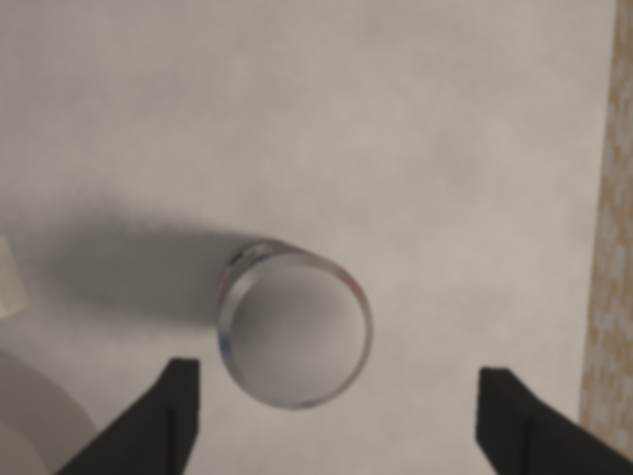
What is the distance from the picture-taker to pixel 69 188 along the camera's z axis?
302 mm

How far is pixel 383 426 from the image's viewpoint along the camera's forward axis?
1.106ft

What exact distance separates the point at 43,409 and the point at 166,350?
67mm

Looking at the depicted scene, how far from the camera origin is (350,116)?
0.327 metres

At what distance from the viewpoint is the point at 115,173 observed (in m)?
0.306

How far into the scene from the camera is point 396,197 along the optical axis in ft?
1.093

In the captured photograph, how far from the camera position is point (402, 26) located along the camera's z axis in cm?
33.0

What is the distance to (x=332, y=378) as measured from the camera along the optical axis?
193 millimetres

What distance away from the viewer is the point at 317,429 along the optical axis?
331 mm

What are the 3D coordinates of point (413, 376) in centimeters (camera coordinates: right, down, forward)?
(5.6, 8.1, 33.9)

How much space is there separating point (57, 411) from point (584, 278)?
0.307m

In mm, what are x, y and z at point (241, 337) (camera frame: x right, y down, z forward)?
(-24, 33, 187)
